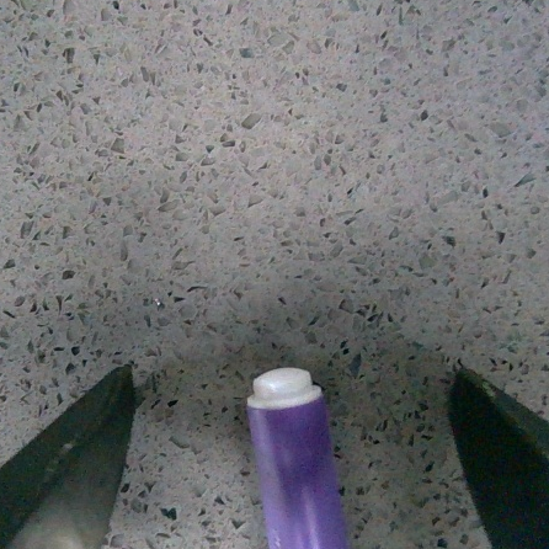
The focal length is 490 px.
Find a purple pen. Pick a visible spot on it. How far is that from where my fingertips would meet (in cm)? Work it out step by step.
Where the fingertips would meet: pixel (284, 387), depth ≈ 10.2 cm
Purple pen: pixel (286, 406), depth ≈ 9.2 cm
Ahead = object depth - fingertip depth = 9.2 - 10.2 = -1.0 cm
Right of the fingertips ≈ -0.1 cm
Down from the fingertips ≈ 0.1 cm
Straight-line distance = sqrt(ahead^2 + right^2 + down^2) = sqrt((-1.0)^2 + (-0.1)^2 + 0.1^2) = 1.0 cm
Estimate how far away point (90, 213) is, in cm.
10.9
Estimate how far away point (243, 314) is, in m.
0.106
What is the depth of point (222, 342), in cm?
10.5
